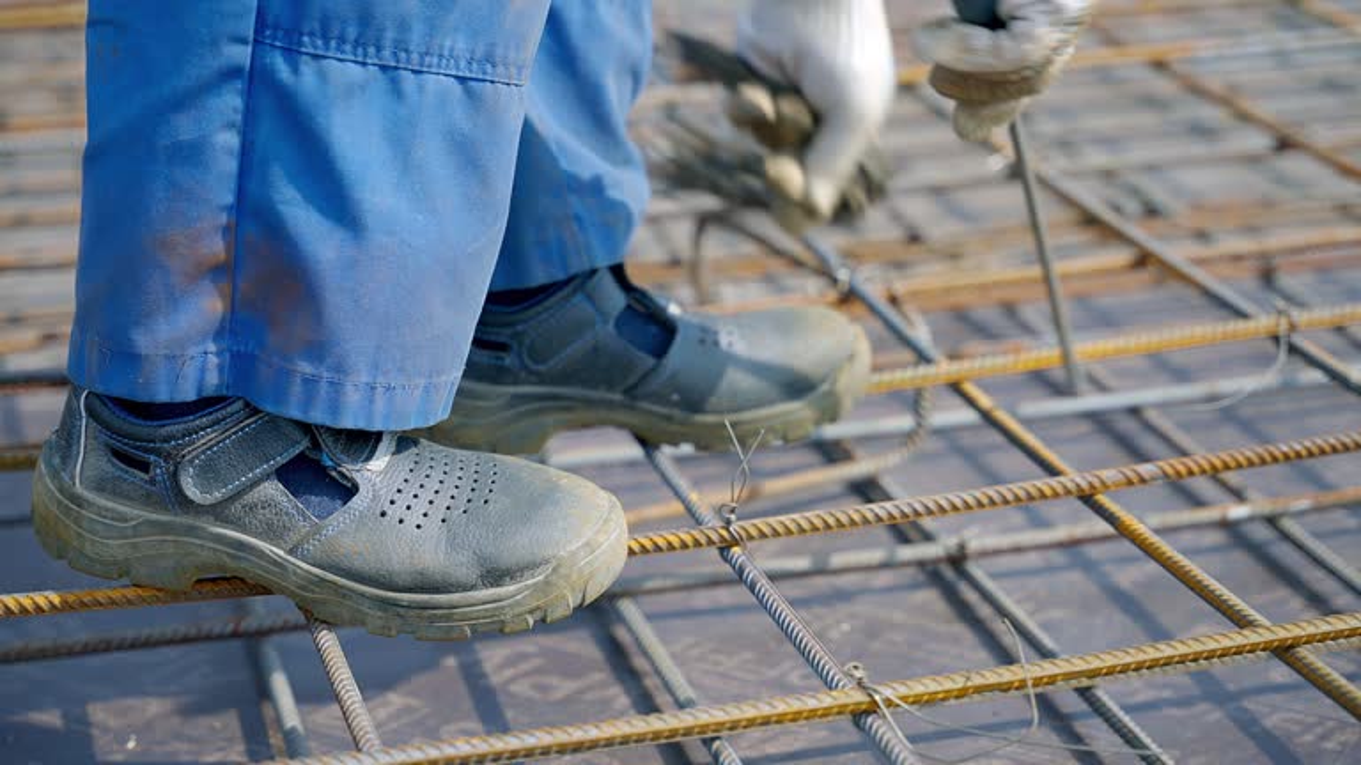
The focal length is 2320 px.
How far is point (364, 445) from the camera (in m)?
1.14
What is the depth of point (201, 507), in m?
1.12
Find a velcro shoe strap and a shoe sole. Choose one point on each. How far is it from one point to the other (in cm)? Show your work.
Velcro shoe strap: pixel (240, 457), depth ~ 111.4 cm
Shoe sole: pixel (305, 583), depth ~ 113.4 cm
Difference across the image ~ 6.8 cm
Depth difference = 113.4 - 111.4 = 2.0 cm
Straight-line distance = sqrt(difference across the image**2 + depth difference**2) = sqrt(6.8**2 + 2.0**2) = 7.1 cm
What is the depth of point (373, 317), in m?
1.07
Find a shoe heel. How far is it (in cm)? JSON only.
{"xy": [98, 549], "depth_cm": 113.2}
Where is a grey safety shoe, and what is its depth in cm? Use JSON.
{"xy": [342, 555], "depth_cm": 113.0}
